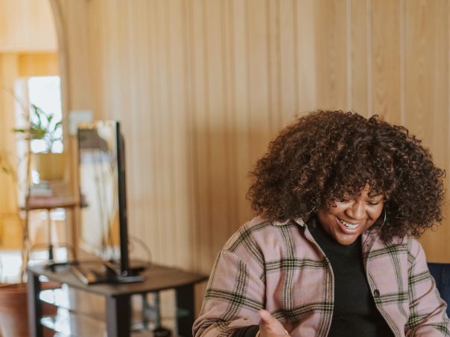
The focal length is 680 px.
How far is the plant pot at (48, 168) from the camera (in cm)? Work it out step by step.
Endpoints: (35, 167), (66, 167)
True size: about 17.5 cm
Size in pixels = 66 - 35 = 31 px
Distance from the camera = focal length * true size / size in pixels = 680 * 17.5 / 31 = 383.9 cm
